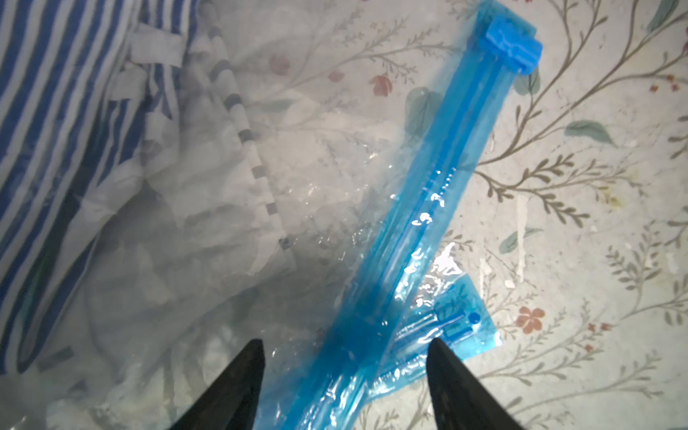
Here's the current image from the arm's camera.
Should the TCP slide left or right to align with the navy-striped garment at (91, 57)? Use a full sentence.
With the gripper as reference, the navy-striped garment at (91, 57) sits to the left.

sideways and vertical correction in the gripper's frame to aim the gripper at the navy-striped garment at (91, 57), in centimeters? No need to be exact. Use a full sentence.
The alignment correction needed for the navy-striped garment at (91, 57) in the end effector's frame is 12 centimeters to the left and 10 centimeters up.

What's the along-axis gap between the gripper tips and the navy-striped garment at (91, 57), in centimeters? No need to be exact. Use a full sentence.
Only counting the approach direction, the navy-striped garment at (91, 57) is forward of the fingertip plane by 7 centimeters.

